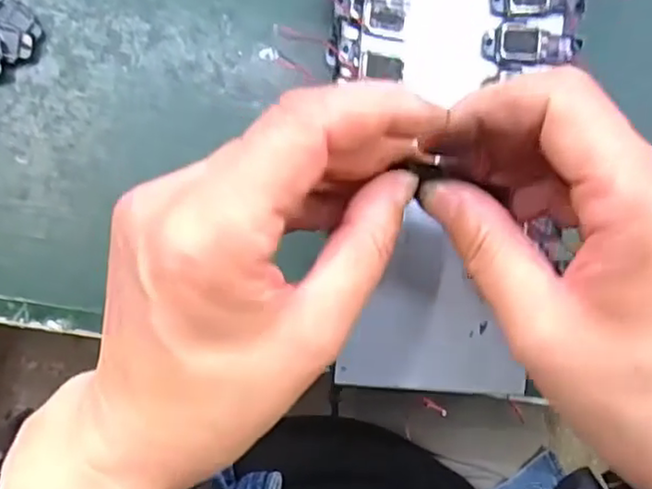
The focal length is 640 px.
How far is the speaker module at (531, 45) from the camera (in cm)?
25.6
